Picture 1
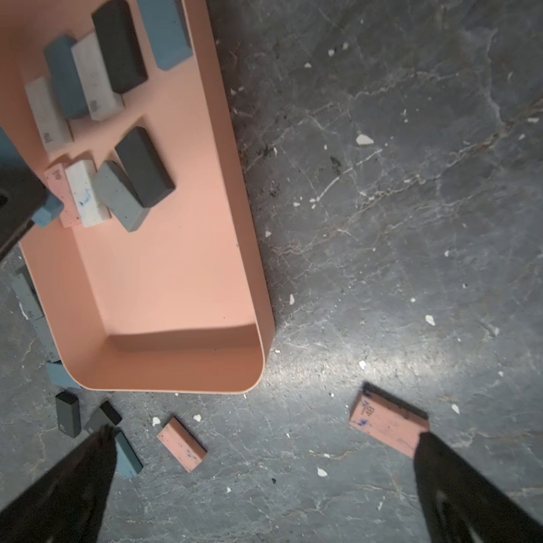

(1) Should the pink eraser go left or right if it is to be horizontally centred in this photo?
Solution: left
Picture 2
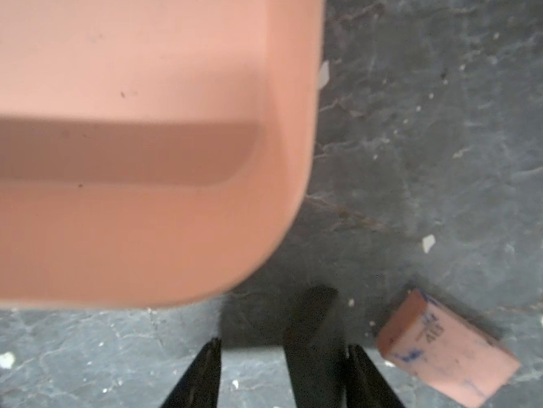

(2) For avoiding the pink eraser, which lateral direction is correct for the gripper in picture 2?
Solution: left
